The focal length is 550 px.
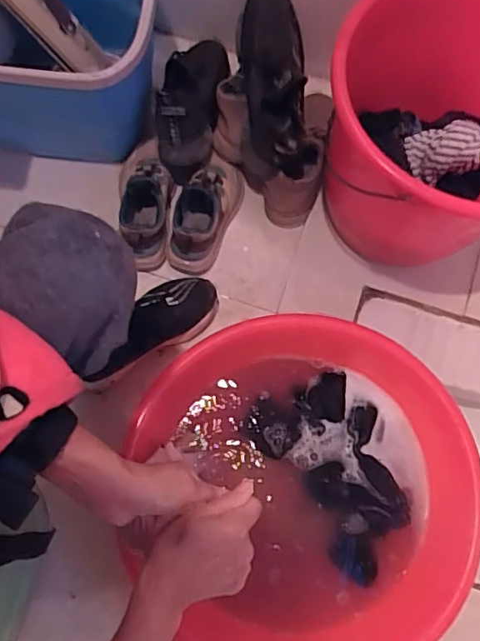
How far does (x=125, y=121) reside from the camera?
0.948 meters

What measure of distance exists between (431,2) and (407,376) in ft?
1.648

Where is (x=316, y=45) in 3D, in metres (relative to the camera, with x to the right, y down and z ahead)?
(0.143, -0.518, 1.065)

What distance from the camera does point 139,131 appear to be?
1014mm

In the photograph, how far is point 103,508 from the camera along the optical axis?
44.8 centimetres

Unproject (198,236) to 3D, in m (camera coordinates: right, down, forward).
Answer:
(-0.067, -0.132, 0.882)

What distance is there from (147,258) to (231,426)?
0.318 meters

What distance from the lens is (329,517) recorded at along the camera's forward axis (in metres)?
0.805

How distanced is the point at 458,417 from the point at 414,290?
0.276 m

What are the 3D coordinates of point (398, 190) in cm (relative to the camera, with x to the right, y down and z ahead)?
(18.9, -15.3, 66.5)

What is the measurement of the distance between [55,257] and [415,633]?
0.624 metres

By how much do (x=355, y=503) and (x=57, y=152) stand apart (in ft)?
2.541

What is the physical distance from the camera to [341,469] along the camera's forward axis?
0.810 metres

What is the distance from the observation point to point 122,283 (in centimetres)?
45.6

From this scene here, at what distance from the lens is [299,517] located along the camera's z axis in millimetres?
806

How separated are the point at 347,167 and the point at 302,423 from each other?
36.9 cm

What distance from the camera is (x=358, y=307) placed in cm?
96.1

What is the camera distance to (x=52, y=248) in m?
0.410
